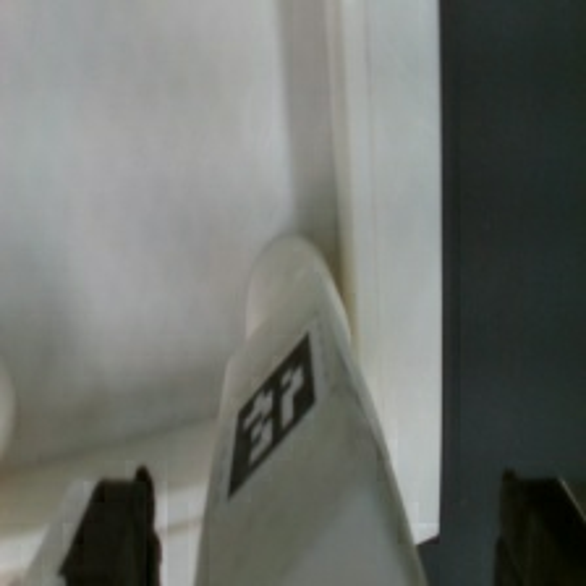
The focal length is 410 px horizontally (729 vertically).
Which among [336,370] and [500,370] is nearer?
[336,370]

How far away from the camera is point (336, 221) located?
0.148 meters

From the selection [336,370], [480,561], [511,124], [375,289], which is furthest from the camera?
[480,561]

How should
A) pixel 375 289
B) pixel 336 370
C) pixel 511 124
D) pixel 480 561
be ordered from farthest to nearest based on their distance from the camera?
pixel 480 561 > pixel 511 124 > pixel 375 289 > pixel 336 370

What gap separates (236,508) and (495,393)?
13.7 centimetres

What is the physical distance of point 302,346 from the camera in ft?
0.305

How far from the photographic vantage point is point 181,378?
150 millimetres

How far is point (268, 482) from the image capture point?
0.072 meters

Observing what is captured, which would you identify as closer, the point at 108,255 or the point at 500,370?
the point at 108,255

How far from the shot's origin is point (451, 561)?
18.7 cm

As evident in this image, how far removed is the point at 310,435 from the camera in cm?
7.1

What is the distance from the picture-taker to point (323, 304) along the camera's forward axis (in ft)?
0.323

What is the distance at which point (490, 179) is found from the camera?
0.512 feet

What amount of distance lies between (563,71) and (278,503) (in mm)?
146

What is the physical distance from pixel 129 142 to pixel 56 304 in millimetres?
41

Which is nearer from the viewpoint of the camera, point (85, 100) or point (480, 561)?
point (85, 100)

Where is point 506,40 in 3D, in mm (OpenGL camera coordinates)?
(74, 49, -147)

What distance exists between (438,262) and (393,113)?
3.0 cm

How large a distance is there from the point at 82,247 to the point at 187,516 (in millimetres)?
61

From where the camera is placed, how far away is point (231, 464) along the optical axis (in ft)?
0.282

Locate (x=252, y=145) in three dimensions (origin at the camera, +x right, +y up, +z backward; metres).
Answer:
(-0.015, 0.027, -0.139)

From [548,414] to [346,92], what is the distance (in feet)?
0.420

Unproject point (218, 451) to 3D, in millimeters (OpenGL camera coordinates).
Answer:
(-18, -21, -94)
